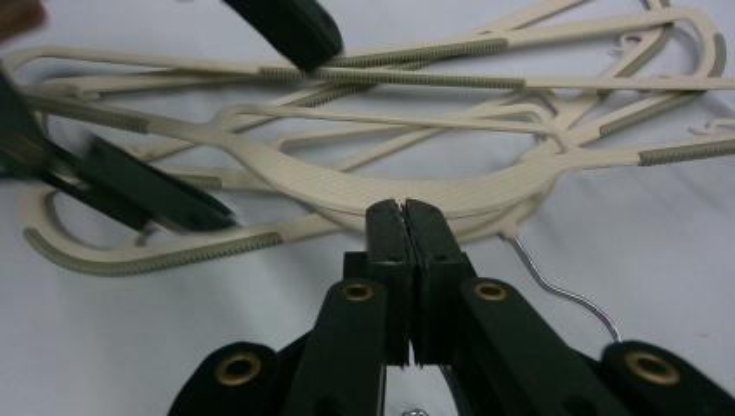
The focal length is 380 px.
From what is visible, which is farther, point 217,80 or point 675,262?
point 217,80

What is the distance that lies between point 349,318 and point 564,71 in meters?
0.23

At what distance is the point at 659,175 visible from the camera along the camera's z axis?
198 millimetres

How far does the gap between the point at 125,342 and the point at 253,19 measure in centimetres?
13.8

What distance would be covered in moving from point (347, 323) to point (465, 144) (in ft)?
0.54

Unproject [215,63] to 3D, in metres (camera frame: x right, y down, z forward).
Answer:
(-0.092, -0.088, 0.228)

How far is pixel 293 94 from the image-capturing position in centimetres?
21.8

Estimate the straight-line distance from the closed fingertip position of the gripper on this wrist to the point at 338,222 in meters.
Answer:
0.07

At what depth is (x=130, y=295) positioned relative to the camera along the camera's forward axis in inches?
6.50

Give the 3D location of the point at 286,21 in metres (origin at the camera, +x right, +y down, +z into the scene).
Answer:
(-0.027, -0.062, 0.126)

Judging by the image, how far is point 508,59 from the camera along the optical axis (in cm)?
23.6

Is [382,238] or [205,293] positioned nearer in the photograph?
[382,238]

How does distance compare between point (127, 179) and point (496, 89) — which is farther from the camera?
point (496, 89)

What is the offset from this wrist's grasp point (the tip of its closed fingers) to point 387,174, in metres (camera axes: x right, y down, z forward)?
(0.002, -0.024, 0.084)

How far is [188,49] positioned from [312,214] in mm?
144

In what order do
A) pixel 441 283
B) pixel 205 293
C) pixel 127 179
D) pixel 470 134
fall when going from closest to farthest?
pixel 441 283 < pixel 127 179 < pixel 205 293 < pixel 470 134

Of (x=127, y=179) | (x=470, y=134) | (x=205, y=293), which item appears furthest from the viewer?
(x=470, y=134)

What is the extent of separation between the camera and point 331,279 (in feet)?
0.56

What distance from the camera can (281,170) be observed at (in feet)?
0.42

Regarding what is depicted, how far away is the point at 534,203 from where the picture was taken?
7.40 inches

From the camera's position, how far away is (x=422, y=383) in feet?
0.50

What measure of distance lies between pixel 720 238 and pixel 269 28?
22.6cm

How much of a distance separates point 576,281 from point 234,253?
0.16 meters

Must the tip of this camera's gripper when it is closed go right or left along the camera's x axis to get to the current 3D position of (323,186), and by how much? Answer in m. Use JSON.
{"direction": "left", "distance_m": 0.024}

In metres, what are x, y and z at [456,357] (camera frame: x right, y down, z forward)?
(0.018, 0.030, 0.075)

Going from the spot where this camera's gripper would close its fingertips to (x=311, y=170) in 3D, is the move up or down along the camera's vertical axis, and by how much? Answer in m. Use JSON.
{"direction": "up", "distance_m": 0.019}

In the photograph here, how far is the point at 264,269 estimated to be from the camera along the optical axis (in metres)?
0.17
